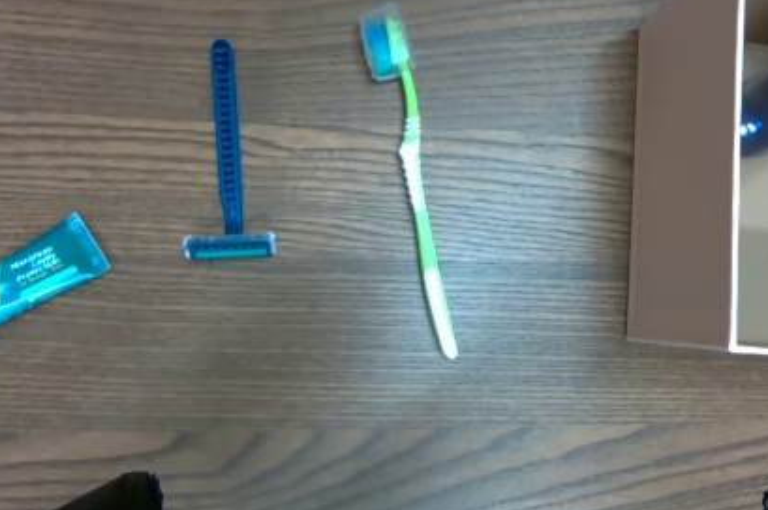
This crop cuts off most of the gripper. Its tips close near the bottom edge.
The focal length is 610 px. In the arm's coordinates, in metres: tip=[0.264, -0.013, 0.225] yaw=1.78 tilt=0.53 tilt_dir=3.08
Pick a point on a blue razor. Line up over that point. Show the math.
Blue razor: at (233, 246)
Spot straight below the gripper: (393, 376)
Error right in the picture ≈ -0.081 m
Error up in the picture ≈ 0.066 m
Picture right, in the arm's axes = (cos(yaw), sin(yaw)) = (cos(1.78), sin(1.78)) = (-0.208, 0.978)
Picture up, in the arm's axes = (-sin(yaw), cos(yaw)) = (-0.978, -0.208)
Move = error right × picture right + error up × picture up = -0.081 × (-0.208, 0.978) + 0.066 × (-0.978, -0.208) = (-0.048, -0.093) m
Target = tip + move = (0.264, -0.013) + (-0.048, -0.093) = (0.216, -0.106) m
Distance to move = √((-0.048)² + (-0.093)²) = 0.105 m
Lined up already (within 0.02 m)? 0.105 ≥ 0.02, so no
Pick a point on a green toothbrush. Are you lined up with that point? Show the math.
Green toothbrush: at (384, 36)
Spot straight below the gripper: (393, 376)
Error right in the picture ≈ -0.008 m
Error up in the picture ≈ 0.180 m
Picture right, in the arm's axes = (cos(yaw), sin(yaw)) = (cos(1.78), sin(1.78)) = (-0.208, 0.978)
Picture up, in the arm's axes = (-sin(yaw), cos(yaw)) = (-0.978, -0.208)
Move = error right × picture right + error up × picture up = -0.008 × (-0.208, 0.978) + 0.180 × (-0.978, -0.208) = (-0.174, -0.045) m
Target = tip + move = (0.264, -0.013) + (-0.174, -0.045) = (0.090, -0.058) m
Distance to move = √((-0.174)² + (-0.045)²) = 0.180 m
Lined up (within 0.02 m)? 0.180 ≥ 0.02, so no
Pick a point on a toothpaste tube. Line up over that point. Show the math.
Toothpaste tube: at (59, 261)
Spot straight below the gripper: (393, 376)
Error right in the picture ≈ -0.163 m
Error up in the picture ≈ 0.057 m
Picture right, in the arm's axes = (cos(yaw), sin(yaw)) = (cos(1.78), sin(1.78)) = (-0.208, 0.978)
Picture up, in the arm's axes = (-sin(yaw), cos(yaw)) = (-0.978, -0.208)
Move = error right × picture right + error up × picture up = -0.163 × (-0.208, 0.978) + 0.057 × (-0.978, -0.208) = (-0.022, -0.171) m
Target = tip + move = (0.264, -0.013) + (-0.022, -0.171) = (0.242, -0.184) m
Distance to move = √((-0.022)² + (-0.171)²) = 0.172 m
Lined up already (within 0.02 m)? 0.172 ≥ 0.02, so no
